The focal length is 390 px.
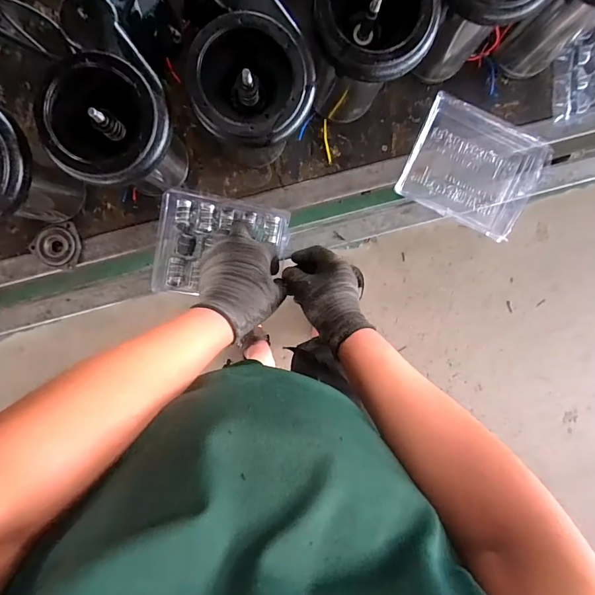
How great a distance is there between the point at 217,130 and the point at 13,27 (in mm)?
385

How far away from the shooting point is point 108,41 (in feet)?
1.183

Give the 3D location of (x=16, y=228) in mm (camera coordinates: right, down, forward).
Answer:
(-398, -98, 550)

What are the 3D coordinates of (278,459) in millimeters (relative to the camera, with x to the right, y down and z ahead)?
(-13, 115, 275)

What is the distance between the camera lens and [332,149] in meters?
0.554

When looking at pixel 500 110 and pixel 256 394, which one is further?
pixel 500 110

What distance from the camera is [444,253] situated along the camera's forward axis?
1388 millimetres

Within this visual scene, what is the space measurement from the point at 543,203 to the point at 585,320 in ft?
1.561

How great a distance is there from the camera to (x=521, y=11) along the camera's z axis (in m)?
0.378

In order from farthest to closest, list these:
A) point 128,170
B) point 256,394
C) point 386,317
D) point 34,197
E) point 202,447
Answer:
point 386,317 > point 34,197 > point 128,170 > point 256,394 > point 202,447

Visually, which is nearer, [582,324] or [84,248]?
[84,248]

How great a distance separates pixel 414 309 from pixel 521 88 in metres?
0.923

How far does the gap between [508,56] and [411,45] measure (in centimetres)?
25.6

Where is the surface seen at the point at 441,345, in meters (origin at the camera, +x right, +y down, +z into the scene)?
(0.532, 0.177, 1.428)

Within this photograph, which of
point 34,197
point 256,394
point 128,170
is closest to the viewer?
point 256,394

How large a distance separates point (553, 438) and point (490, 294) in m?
0.638

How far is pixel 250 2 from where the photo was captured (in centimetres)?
36.0

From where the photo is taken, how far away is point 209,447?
26.4 centimetres

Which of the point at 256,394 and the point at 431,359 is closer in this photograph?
the point at 256,394

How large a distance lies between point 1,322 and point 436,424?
611 millimetres

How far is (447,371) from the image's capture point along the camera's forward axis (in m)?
1.447

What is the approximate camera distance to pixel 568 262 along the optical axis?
142.3 centimetres

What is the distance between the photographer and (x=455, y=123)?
1.802 ft
